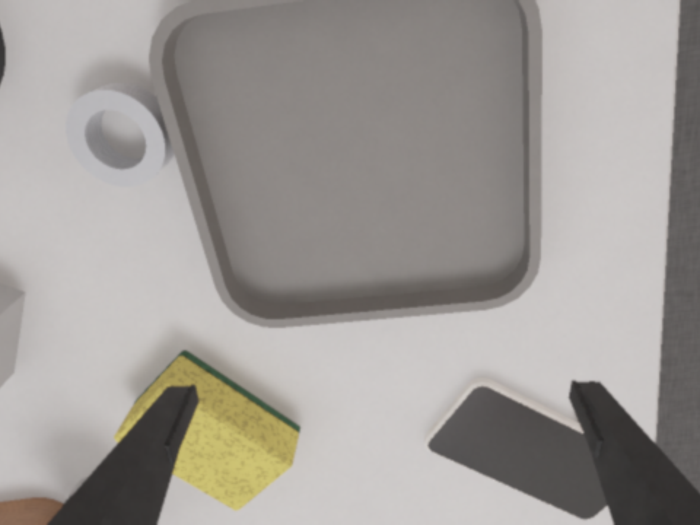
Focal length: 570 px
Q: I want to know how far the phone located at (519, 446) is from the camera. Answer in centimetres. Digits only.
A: 40.2
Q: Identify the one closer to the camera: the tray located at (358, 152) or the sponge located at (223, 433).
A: tray
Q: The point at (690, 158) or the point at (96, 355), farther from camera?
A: point at (690, 158)
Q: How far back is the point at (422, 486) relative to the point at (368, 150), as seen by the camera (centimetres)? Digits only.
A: 12.5
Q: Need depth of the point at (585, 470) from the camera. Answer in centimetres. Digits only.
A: 40.8
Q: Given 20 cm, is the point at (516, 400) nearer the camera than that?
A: no
